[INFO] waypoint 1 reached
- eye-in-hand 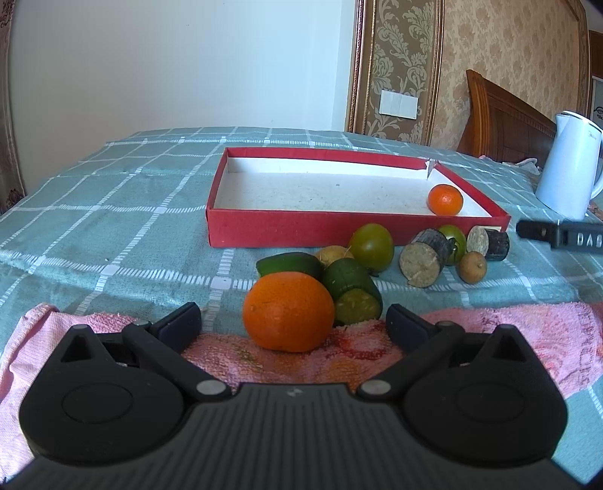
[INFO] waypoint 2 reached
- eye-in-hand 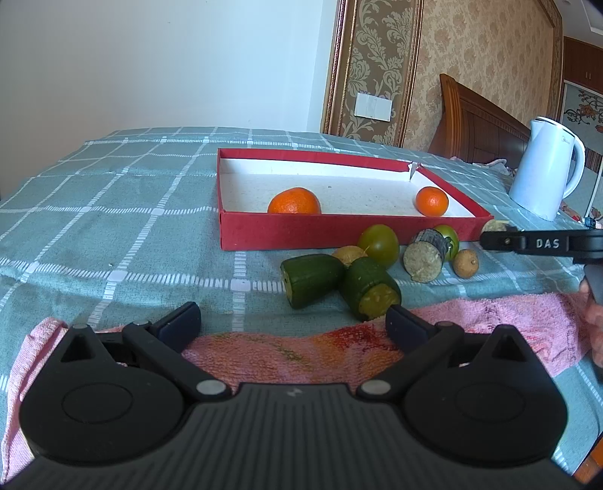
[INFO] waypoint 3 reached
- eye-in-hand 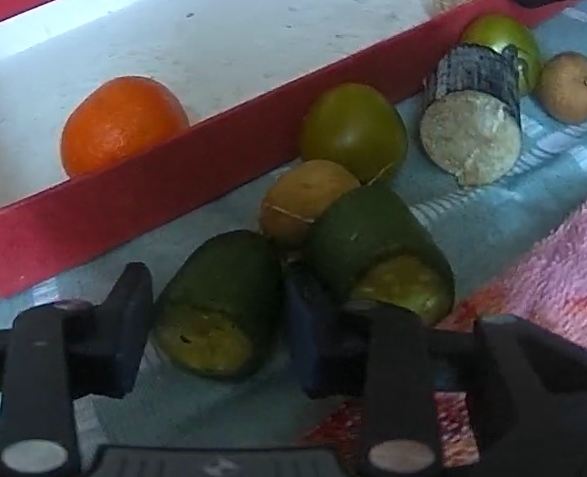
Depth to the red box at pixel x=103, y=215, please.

The photo places the red box at pixel x=103, y=215 at a depth of 18.6 cm.

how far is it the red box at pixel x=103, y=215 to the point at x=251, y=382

As the crow flies, the red box at pixel x=103, y=215 to the point at x=251, y=382 is 7.0 cm.

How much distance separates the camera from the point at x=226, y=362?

The camera is separated from the point at x=226, y=362 by 15.0 cm.

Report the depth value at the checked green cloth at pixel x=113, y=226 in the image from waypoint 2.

The checked green cloth at pixel x=113, y=226 in the image from waypoint 2 lies at roughly 22.4 cm from the camera.

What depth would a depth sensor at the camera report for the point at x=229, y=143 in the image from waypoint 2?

By my estimate, the point at x=229, y=143 in the image from waypoint 2 is 52.0 cm from the camera.

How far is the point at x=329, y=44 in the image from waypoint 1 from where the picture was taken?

By my estimate, the point at x=329, y=44 in the image from waypoint 1 is 80.5 cm from the camera.

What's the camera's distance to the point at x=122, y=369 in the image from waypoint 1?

The distance between the camera and the point at x=122, y=369 in the image from waypoint 1 comes out to 5.9 cm.

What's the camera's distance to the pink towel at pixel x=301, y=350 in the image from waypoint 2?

The distance from the camera to the pink towel at pixel x=301, y=350 in the image from waypoint 2 is 12.9 cm.

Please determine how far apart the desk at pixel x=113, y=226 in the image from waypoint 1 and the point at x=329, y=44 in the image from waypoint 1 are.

Going straight from the desk at pixel x=113, y=226 in the image from waypoint 1 to the point at x=329, y=44 in the image from waypoint 1 covers 92.4 cm.

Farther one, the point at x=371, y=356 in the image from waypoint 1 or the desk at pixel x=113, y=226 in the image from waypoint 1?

Between the point at x=371, y=356 in the image from waypoint 1 and the desk at pixel x=113, y=226 in the image from waypoint 1, the one lying at greater depth is the desk at pixel x=113, y=226 in the image from waypoint 1.

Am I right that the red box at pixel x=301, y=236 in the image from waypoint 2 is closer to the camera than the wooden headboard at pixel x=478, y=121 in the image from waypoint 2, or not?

yes

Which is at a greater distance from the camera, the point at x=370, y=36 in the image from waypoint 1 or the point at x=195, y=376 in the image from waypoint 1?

Between the point at x=370, y=36 in the image from waypoint 1 and the point at x=195, y=376 in the image from waypoint 1, the greater distance from the camera belongs to the point at x=370, y=36 in the image from waypoint 1.

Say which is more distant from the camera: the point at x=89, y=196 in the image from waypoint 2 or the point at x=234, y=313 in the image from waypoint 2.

Out of the point at x=89, y=196 in the image from waypoint 2 and the point at x=234, y=313 in the image from waypoint 2, the one further from the camera is the point at x=89, y=196 in the image from waypoint 2.

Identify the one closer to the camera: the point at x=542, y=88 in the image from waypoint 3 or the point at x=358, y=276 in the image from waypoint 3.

Checking the point at x=542, y=88 in the image from waypoint 3 against the point at x=358, y=276 in the image from waypoint 3, the one with less depth is the point at x=358, y=276 in the image from waypoint 3.

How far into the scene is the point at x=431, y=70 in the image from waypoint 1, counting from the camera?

The distance from the camera to the point at x=431, y=70 in the image from waypoint 1 is 86.1 cm.

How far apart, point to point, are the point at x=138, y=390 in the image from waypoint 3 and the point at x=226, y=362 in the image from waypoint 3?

The straight-line distance between the point at x=138, y=390 in the image from waypoint 3 and the point at x=226, y=362 in the image from waypoint 3 is 2.9 cm.

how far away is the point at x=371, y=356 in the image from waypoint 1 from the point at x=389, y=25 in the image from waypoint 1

The real-world distance between the point at x=389, y=25 in the image from waypoint 1 and the point at x=371, y=356 in the image from waypoint 1 is approximately 104.3 cm.

